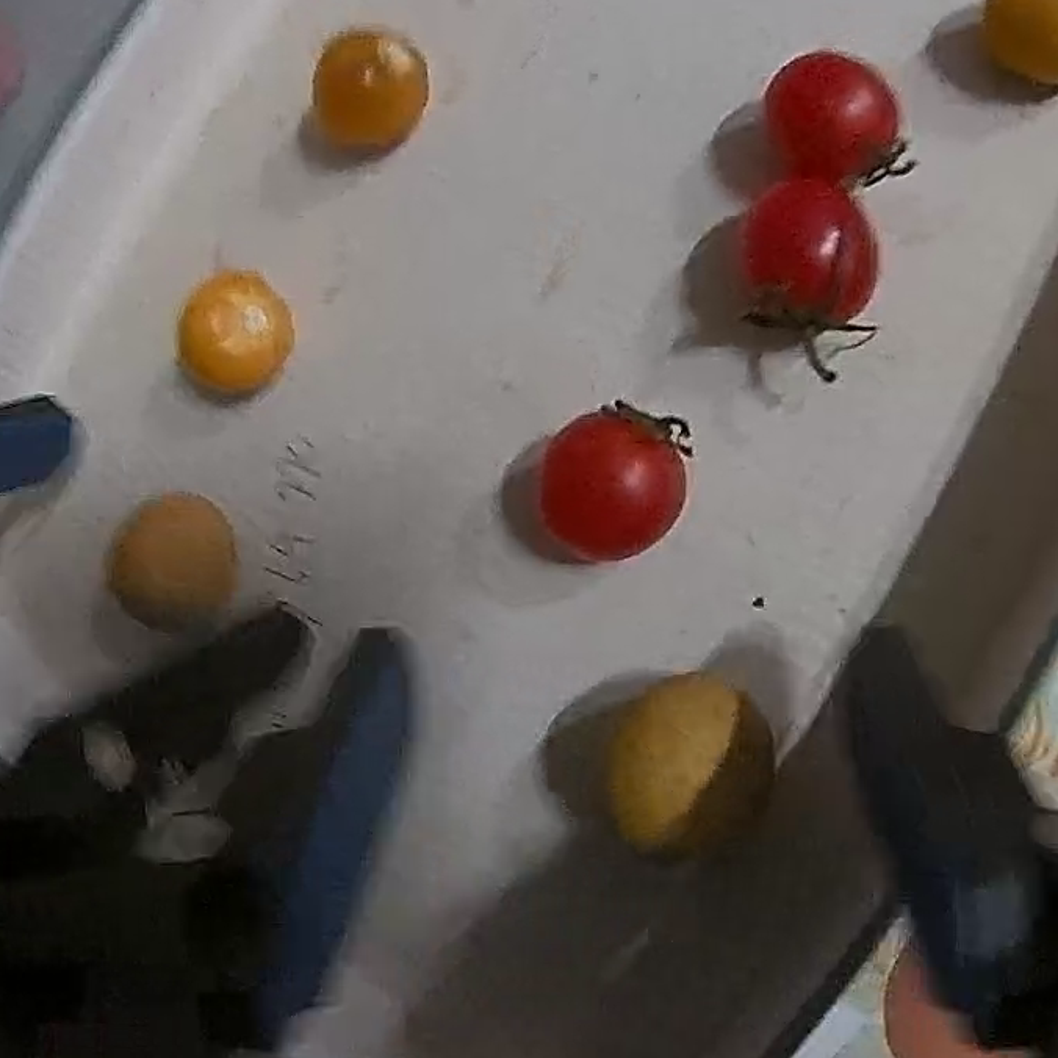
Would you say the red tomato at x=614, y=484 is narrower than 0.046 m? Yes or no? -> Yes.
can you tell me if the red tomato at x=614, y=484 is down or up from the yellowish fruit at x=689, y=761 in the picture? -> Up.
